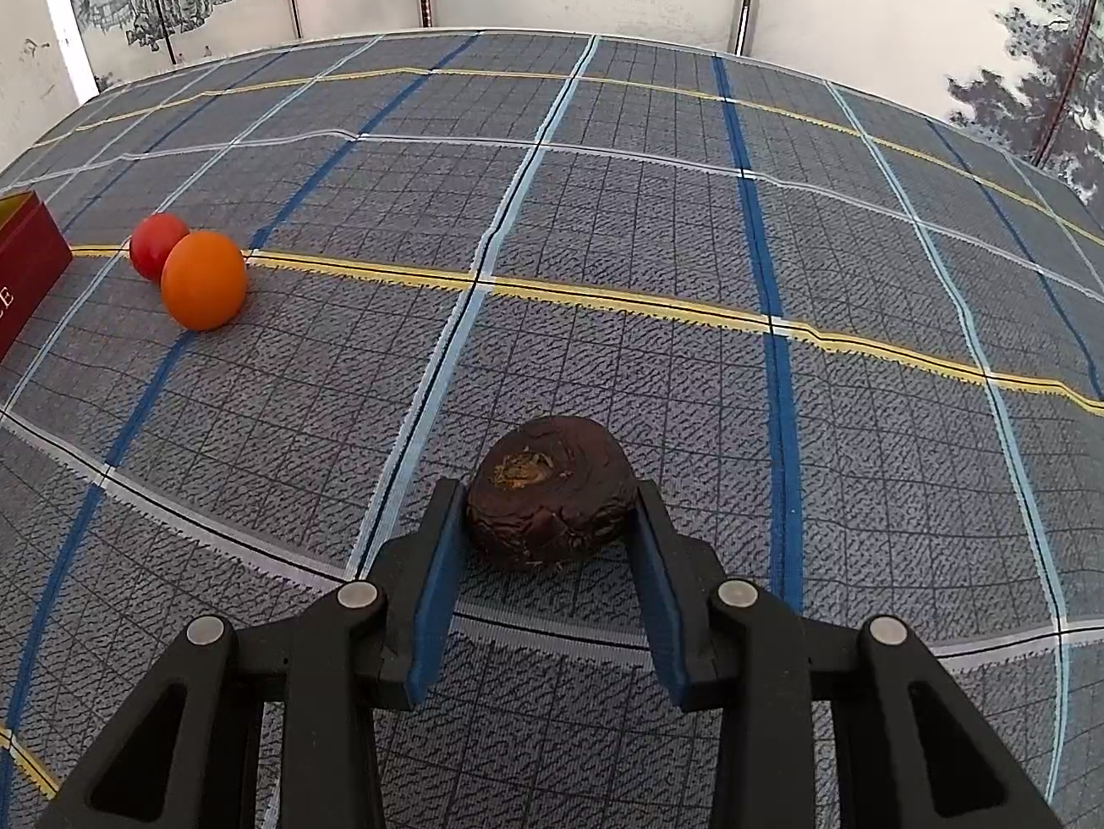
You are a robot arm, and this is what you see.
1. After trading the spots of the dark brown fruit at (x=550, y=493) and the orange fruit at (x=202, y=283), which way would the dark brown fruit at (x=550, y=493) have moved in the picture, right or left?
Left.
2. In a depth map coloured red for near and blue for far, would the dark brown fruit at (x=550, y=493) be redder than the red fruit at (x=160, y=233)?
Yes.
3. Dragging the orange fruit at (x=202, y=283) to the right in the image: toward the centre or away from the centre?
Toward the centre.
4. In a 1x2 grid whose cells are indexed by decreasing x, which cell contains the red fruit at (x=160, y=233), column 1 or column 0?
Column 1.
5. Suppose the lens is sharp at the distance of the orange fruit at (x=202, y=283). Is the dark brown fruit at (x=550, y=493) blurry from being behind the focus or in front of the focus?
In front of the focus.
6. If the red fruit at (x=160, y=233) rolls and bumps the dark brown fruit at (x=550, y=493), does the dark brown fruit at (x=550, y=493) get pushed left or right as the camera sees it?
Right.
